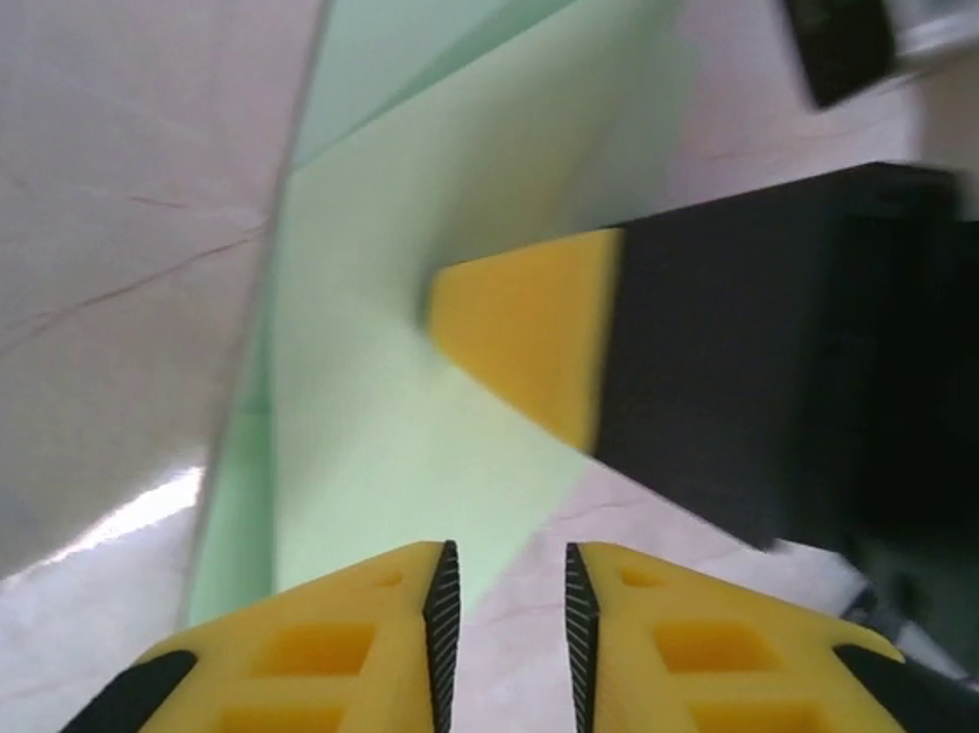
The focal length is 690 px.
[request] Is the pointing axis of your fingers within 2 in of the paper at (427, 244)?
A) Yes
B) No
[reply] A
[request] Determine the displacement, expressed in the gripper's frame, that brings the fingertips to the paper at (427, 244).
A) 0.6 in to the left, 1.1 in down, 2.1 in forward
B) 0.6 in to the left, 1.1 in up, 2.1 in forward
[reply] B
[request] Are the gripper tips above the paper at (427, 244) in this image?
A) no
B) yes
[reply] A
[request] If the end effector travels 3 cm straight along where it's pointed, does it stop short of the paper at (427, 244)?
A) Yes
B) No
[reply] A
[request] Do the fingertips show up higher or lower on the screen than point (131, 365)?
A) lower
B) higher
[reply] A
